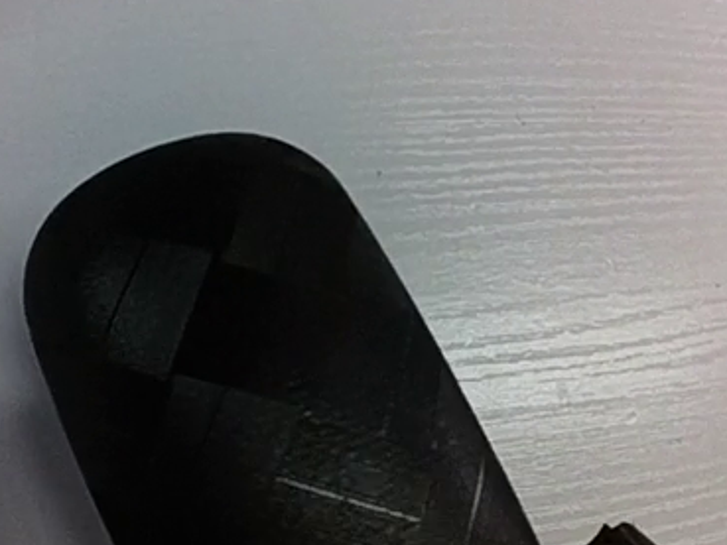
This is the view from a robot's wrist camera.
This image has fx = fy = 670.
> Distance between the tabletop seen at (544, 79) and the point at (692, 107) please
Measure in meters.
0.046m
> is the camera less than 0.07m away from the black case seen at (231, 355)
No
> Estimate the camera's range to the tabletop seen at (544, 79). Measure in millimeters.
161mm
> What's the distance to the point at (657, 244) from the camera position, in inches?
6.1in
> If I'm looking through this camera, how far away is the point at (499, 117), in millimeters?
156mm
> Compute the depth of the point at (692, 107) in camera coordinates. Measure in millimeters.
167mm
